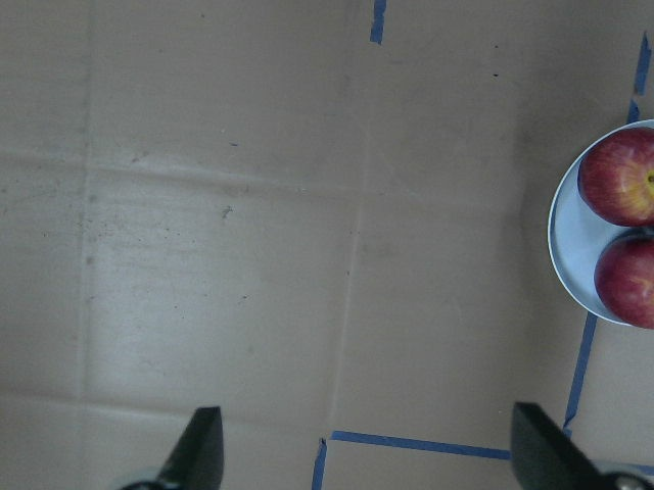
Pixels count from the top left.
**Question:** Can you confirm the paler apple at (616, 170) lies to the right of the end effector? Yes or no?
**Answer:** yes

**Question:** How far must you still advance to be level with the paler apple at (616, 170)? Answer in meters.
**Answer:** 0.210 meters

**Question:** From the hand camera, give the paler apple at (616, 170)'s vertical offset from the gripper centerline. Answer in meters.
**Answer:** up 0.091 meters

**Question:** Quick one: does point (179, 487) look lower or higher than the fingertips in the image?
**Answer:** lower

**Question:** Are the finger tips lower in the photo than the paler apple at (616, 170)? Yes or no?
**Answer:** yes

